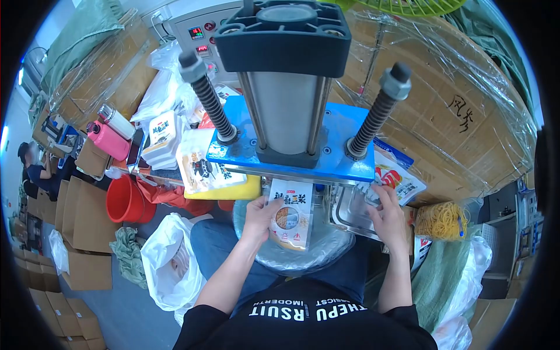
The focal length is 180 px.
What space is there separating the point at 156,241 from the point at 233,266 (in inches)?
23.35

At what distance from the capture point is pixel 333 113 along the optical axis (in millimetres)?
250

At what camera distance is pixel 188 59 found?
0.386 ft

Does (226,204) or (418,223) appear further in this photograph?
(226,204)

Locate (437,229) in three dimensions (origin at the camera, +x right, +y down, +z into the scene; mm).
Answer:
(340, 121, 247)

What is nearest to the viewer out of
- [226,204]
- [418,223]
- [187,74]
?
[187,74]

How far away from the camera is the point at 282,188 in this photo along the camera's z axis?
0.395 meters

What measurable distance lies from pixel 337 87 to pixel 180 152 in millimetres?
388

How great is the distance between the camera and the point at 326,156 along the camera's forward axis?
228 mm

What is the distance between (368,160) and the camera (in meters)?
0.219

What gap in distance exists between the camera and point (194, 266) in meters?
0.584

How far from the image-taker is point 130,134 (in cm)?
56.3

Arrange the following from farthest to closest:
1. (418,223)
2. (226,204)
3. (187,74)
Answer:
(226,204) > (418,223) > (187,74)

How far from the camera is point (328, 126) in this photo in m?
0.241

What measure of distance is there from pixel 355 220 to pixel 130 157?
805 millimetres

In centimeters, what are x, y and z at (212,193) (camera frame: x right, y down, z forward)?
(-16.1, 5.5, 43.4)

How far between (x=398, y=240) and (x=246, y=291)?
1.316ft

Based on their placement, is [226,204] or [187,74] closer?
[187,74]

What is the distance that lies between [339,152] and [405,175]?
0.208 metres

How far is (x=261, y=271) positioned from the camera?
18.50 inches

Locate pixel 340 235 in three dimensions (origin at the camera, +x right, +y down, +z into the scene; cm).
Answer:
(19.3, 19.0, 49.3)

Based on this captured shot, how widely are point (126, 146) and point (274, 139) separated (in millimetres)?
721
